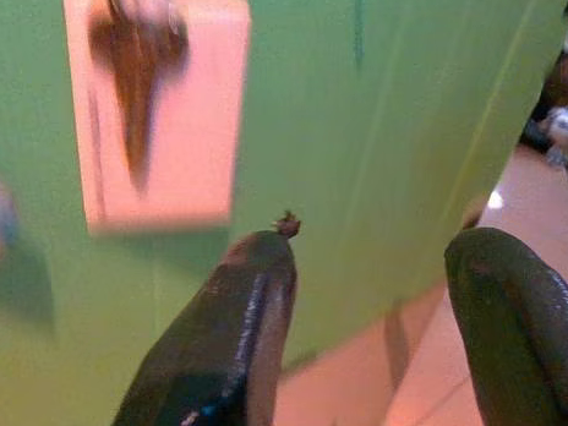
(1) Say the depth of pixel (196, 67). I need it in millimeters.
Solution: 160 mm
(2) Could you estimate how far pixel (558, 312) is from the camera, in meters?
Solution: 0.064 m
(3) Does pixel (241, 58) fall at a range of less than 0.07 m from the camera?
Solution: No
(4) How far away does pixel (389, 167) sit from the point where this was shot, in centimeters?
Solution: 28.2 cm
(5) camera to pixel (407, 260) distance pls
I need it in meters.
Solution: 0.383 m
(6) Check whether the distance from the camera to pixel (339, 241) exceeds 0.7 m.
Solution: No
